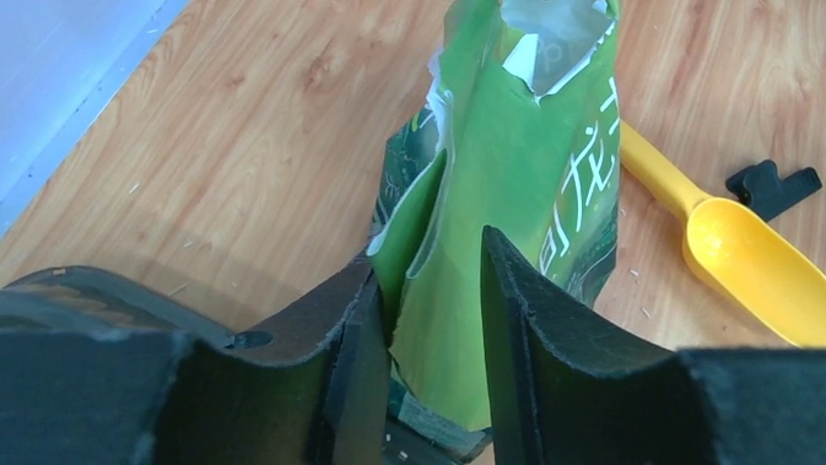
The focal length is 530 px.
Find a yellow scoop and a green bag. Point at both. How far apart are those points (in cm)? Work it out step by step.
Yellow scoop: at (739, 255), depth ~ 37.6 cm
Green bag: at (501, 158), depth ~ 19.0 cm
Gap in the image plane ~ 20.1 cm
Depth gap = 37.6 - 19.0 = 18.6 cm
Straight-line distance = sqrt(gap in the image plane**2 + depth gap**2) = sqrt(20.1**2 + 18.6**2) = 27.4 cm
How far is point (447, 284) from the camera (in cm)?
15.0
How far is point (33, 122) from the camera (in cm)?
43.8
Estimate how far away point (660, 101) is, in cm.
46.5
